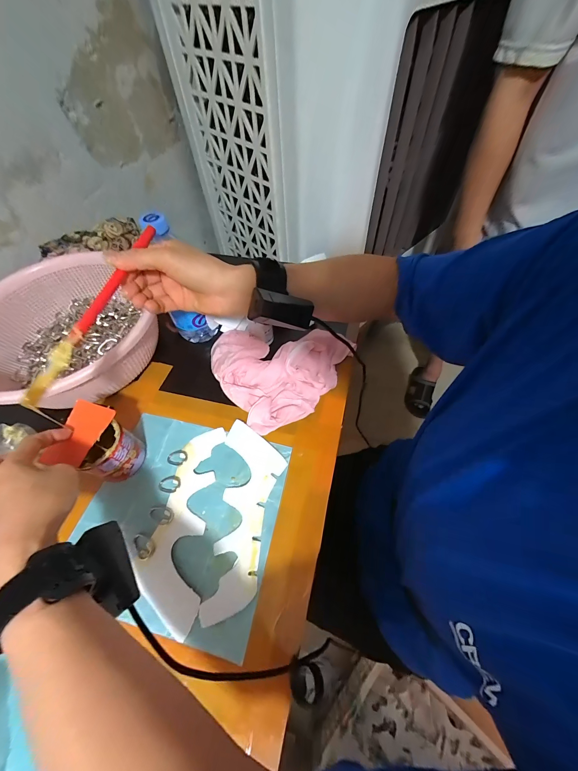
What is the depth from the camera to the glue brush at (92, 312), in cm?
27.4
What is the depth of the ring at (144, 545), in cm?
32.1
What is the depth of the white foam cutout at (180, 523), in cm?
34.0
